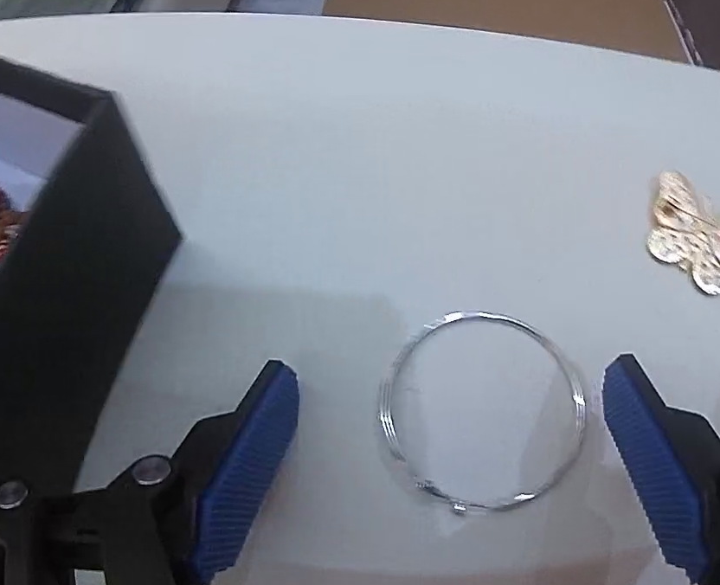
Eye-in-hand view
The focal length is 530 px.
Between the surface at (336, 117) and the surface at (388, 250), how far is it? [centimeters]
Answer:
4.9 cm
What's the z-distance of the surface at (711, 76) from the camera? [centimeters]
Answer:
17.2 cm
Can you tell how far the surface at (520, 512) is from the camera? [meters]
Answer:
0.118 m
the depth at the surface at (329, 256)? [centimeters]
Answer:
14.4 cm
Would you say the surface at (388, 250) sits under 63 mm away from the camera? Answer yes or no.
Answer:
No
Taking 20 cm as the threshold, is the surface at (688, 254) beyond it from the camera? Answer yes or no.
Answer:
No
